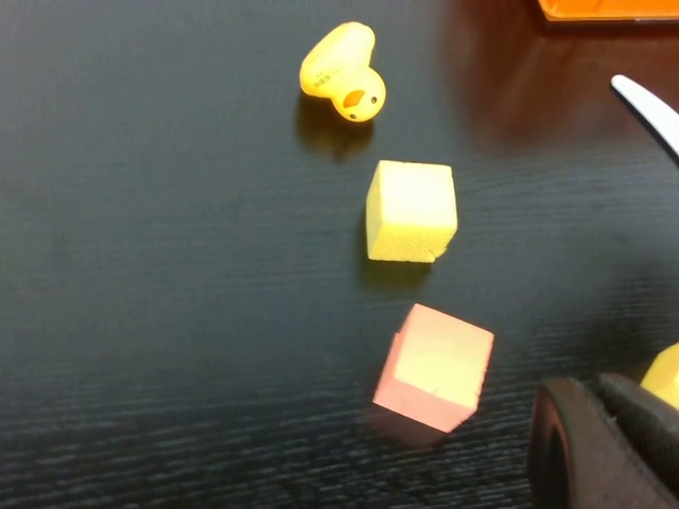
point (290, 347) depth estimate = 29.7 cm
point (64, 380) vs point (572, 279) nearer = point (64, 380)
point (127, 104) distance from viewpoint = 35.4 cm
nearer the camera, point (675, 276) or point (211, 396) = point (211, 396)
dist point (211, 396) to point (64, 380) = 6.2 cm
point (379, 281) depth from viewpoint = 32.2 cm
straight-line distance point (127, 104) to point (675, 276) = 31.4 cm
